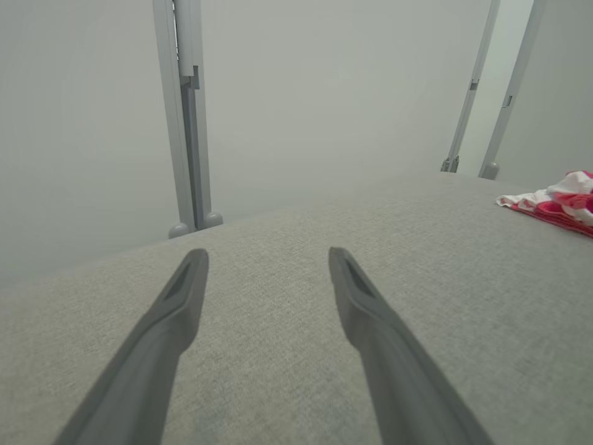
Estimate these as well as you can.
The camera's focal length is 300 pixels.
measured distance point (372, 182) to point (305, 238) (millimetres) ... 689
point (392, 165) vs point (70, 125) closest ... point (70, 125)
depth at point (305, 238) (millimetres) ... 267
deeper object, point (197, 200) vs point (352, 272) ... point (197, 200)
